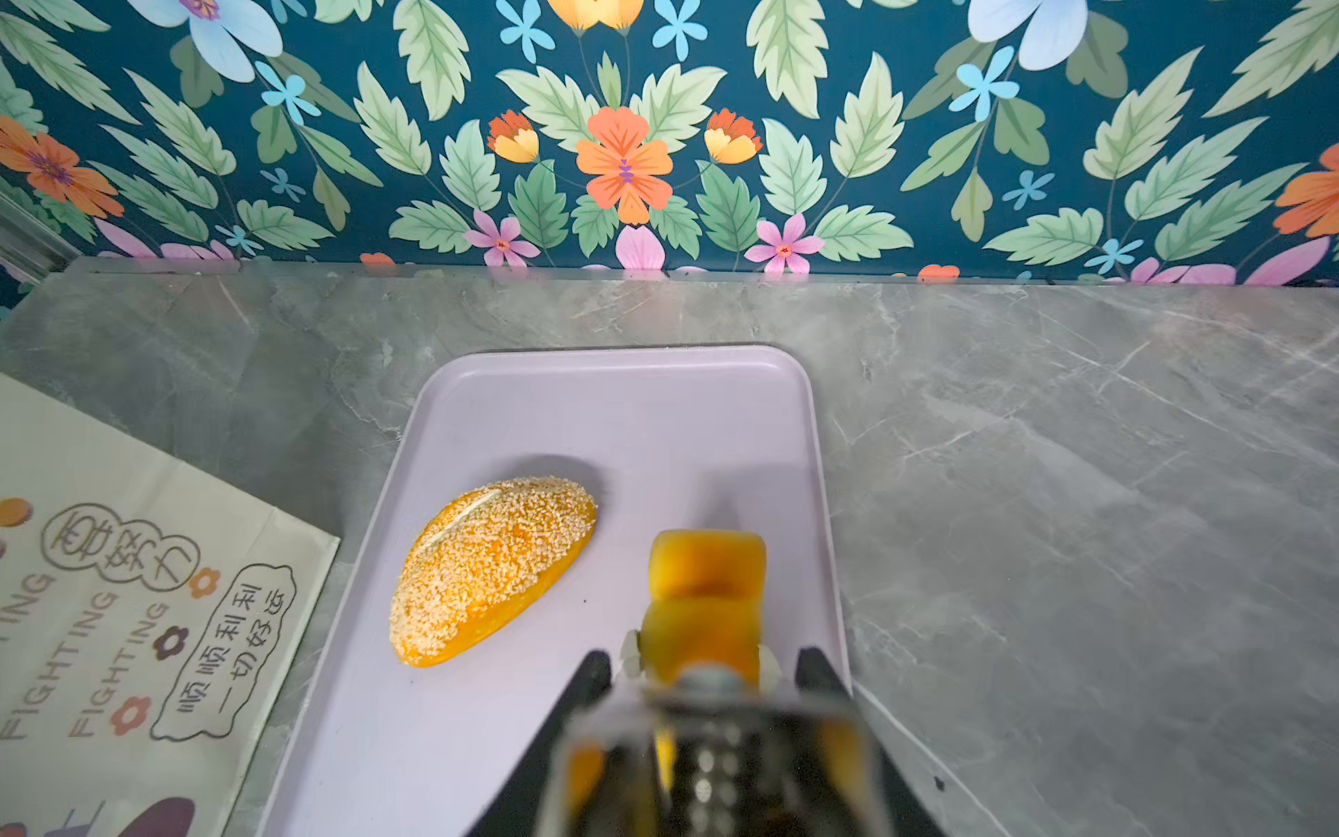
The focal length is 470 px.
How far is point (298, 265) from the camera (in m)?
0.44
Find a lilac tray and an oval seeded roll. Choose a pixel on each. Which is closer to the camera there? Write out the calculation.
Lilac tray: at (681, 431), depth ≈ 31.0 cm
Oval seeded roll: at (504, 542), depth ≈ 22.6 cm
Compare the depths: 22.6 < 31.0
Closer: oval seeded roll
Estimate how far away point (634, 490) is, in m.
0.29
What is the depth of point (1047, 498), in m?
0.28
